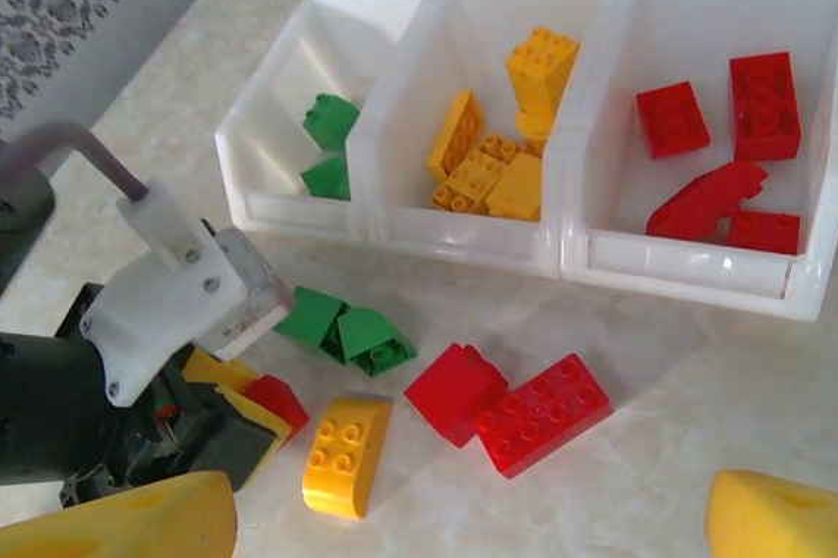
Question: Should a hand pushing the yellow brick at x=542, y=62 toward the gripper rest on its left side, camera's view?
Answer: No

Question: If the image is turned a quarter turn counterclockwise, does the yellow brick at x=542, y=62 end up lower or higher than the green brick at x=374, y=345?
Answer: Higher

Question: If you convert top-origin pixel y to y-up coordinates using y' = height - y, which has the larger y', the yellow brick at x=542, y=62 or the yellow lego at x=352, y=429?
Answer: The yellow brick

